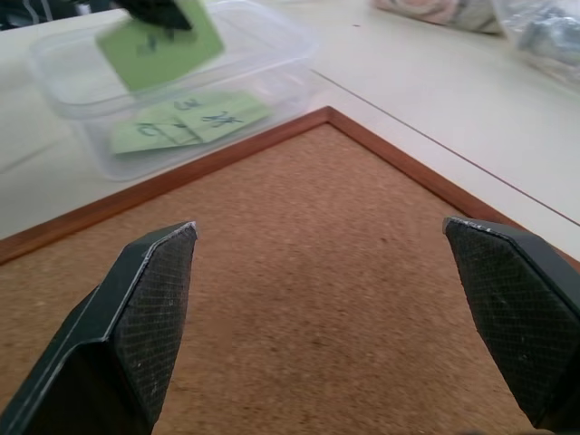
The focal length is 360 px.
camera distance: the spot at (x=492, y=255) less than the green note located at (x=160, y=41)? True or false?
True
